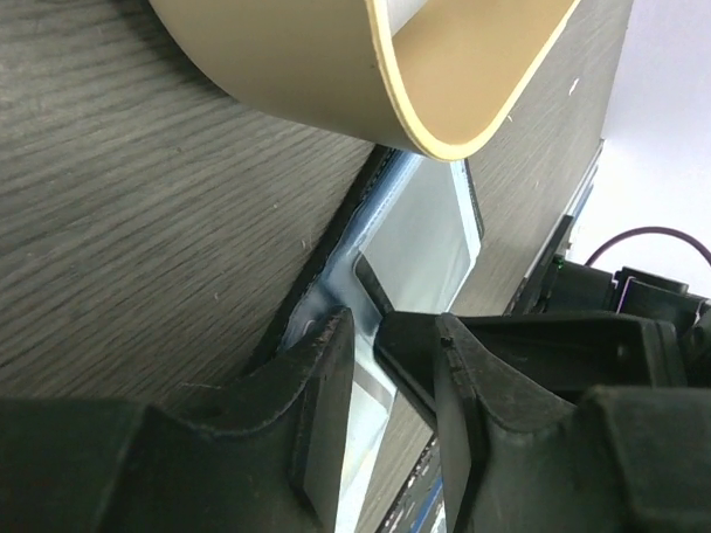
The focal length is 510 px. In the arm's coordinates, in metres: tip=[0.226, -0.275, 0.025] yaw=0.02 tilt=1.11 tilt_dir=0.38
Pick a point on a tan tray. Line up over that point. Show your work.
Tan tray: at (282, 33)
Going straight down, the gripper lands at: (343, 301)
Offset right in the picture ≈ -0.054 m
Offset up in the picture ≈ 0.085 m
Picture right, in the arm's axes = (cos(yaw), sin(yaw)) = (cos(0.02), sin(0.02)) = (1.000, 0.020)
Picture up, in the arm's axes = (-sin(yaw), cos(yaw)) = (-0.020, 1.000)
Move = offset right * picture right + offset up * picture up = -0.054 * (1.000, 0.020) + 0.085 * (-0.020, 1.000) = (-0.056, 0.084) m
Target = tip + move = (0.226, -0.275) + (-0.056, 0.084) = (0.170, -0.191) m
Length of the move = sqrt((-0.056)^2 + 0.084^2) = 0.101 m
Lined up before moving (within 0.02 m)? 0.101 >= 0.02, so no
